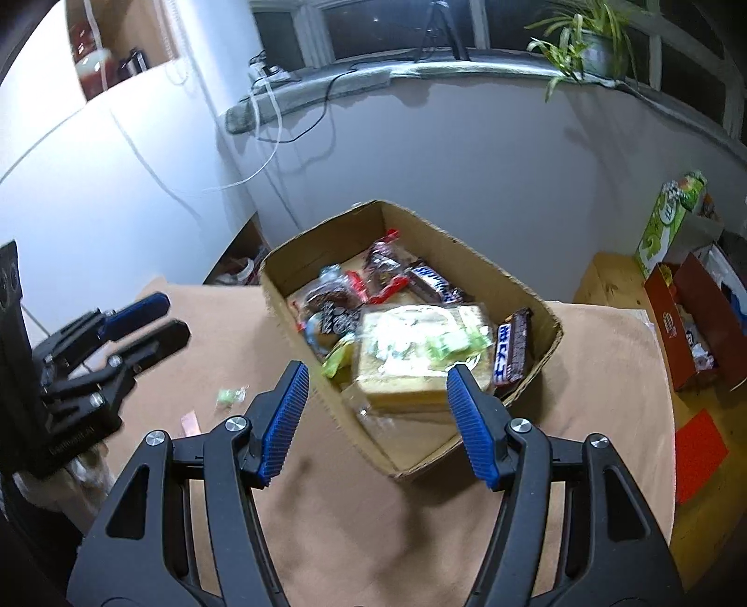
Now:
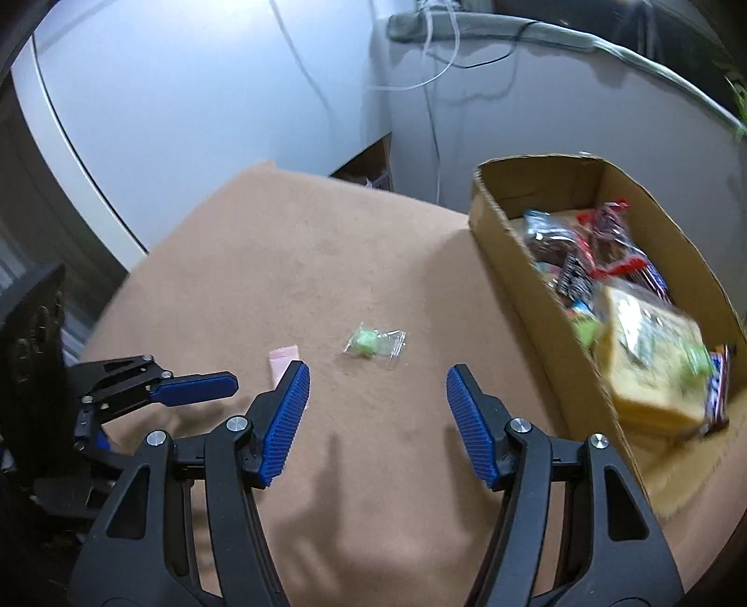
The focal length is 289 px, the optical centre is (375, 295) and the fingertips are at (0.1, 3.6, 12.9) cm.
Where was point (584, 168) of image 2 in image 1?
[360, 216]
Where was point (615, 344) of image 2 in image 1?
[363, 356]
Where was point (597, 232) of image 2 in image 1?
[367, 269]
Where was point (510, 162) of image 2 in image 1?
[292, 243]
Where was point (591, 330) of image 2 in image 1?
[341, 354]
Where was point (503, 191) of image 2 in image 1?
[297, 264]
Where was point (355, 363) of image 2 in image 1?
[225, 412]
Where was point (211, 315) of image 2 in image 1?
[129, 406]
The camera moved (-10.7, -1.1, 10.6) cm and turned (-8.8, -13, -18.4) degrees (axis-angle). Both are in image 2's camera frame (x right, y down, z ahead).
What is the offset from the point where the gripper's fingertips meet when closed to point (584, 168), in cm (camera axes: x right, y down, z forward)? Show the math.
Match in image 1: (360, 216)
Lens distortion: too large to triangulate
Depth by eye ≈ 20.1 cm
Right of the camera ≈ 19.9 cm
Down from the camera ≈ -12.0 cm
Offset = (right, down, depth) − fingertips = (19.9, -12.0, 20.1) − (0.1, 3.6, 12.9) = (19.8, -15.6, 7.2) cm
If I closed now, would that point be between the fingertips? no
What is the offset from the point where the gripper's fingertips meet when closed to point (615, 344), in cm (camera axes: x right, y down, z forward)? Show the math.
Match in image 1: (363, 356)
Lens distortion: too large to triangulate
Depth by eye ≈ 12.0 cm
Right of the camera ≈ 13.7 cm
Down from the camera ≈ 2.8 cm
Offset = (right, down, depth) − fingertips = (13.7, 2.8, 12.0) − (0.1, 3.6, 12.9) = (13.6, -0.8, -0.9) cm
If I closed now, would that point be between the fingertips? no
